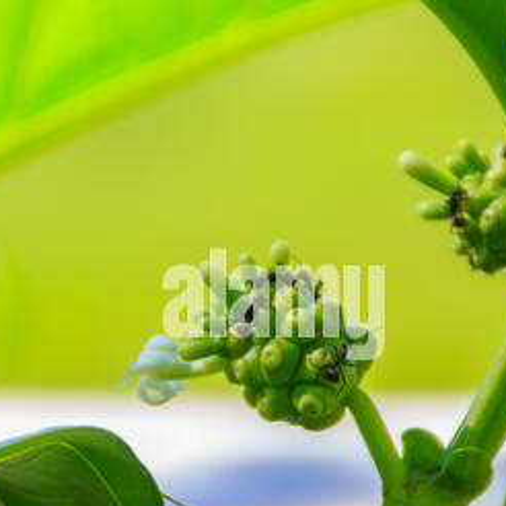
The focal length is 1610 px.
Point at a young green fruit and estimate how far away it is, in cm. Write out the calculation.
Pixel: (282, 342)
Edge pixels: (208, 268), (344, 412)
Span in pixels = sqrt((344 - 208)^2 + (412 - 268)^2) = 198 px
Real span: about 2.4 cm
Distance from the camera = focal length * real span / span in pixels = 1610 * 2.4 / 198 = 19.5 cm
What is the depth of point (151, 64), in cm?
19.5
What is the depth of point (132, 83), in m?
0.197
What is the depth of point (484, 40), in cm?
18.4
